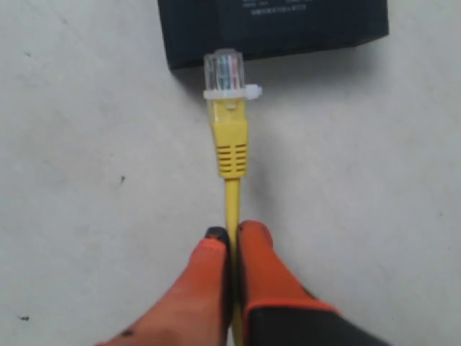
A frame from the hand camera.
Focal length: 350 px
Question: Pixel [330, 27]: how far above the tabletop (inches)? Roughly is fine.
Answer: 1

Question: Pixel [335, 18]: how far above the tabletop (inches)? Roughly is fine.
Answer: 1

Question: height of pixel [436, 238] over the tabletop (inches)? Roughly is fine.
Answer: 0

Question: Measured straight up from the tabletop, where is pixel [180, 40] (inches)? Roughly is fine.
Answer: 1

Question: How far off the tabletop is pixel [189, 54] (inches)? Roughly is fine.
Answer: 1

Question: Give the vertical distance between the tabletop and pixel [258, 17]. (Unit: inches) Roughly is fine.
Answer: 1

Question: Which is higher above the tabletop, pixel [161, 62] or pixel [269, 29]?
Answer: pixel [269, 29]

